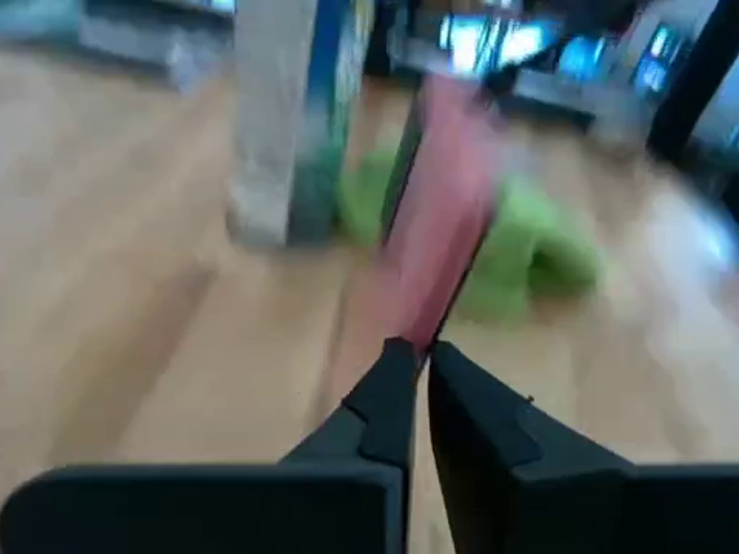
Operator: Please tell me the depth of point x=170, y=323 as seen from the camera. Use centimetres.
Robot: Its depth is about 23.7 cm.
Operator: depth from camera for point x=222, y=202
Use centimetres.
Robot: The camera is 32.4 cm from point x=222, y=202.
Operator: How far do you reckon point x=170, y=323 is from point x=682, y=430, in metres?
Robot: Approximately 0.258 m.
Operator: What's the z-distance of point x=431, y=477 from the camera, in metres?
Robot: Roughly 0.201 m.
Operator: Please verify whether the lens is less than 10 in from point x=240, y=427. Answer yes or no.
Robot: yes
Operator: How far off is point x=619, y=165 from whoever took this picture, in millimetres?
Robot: The depth is 524 mm.
